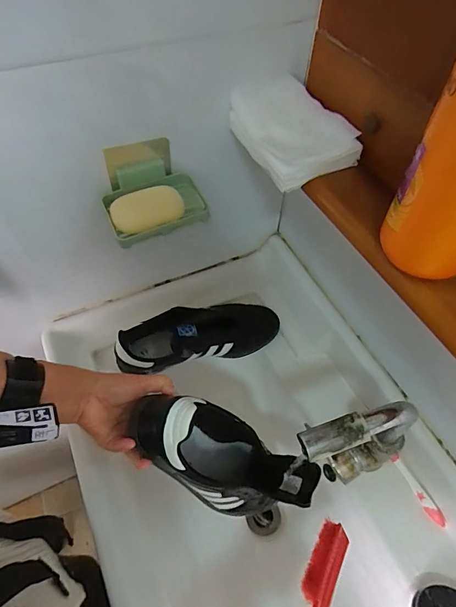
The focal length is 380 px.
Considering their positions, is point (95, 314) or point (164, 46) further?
point (95, 314)

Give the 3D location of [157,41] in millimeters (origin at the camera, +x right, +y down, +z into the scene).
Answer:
(-81, -303, 445)

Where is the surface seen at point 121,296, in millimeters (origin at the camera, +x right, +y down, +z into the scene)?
(-200, -14, 719)

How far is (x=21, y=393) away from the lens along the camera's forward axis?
0.395 meters

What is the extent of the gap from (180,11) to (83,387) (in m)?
0.428

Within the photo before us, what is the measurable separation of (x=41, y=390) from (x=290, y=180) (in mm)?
356

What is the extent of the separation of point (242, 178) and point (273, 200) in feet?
0.313

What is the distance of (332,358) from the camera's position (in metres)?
0.680

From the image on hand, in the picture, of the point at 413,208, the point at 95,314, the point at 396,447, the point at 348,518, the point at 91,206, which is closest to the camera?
the point at 413,208

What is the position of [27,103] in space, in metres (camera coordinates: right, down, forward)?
(-0.215, -0.214, 0.412)

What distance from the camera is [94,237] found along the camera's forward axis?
60.2 cm

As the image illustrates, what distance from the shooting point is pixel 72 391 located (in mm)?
431

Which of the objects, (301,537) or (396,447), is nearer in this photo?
(396,447)

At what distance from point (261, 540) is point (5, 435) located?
48.7 cm

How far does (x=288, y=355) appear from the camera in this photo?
2.371 ft

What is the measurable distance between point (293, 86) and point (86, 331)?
1.712ft

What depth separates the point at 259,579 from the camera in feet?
1.945

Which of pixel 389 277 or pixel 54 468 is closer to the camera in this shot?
pixel 389 277

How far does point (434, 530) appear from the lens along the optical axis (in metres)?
0.556

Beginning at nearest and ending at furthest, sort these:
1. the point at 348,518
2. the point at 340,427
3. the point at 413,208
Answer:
the point at 413,208 < the point at 340,427 < the point at 348,518

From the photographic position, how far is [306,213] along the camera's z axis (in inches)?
28.71

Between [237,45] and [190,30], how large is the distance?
65mm

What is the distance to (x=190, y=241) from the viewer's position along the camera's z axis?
69.9cm
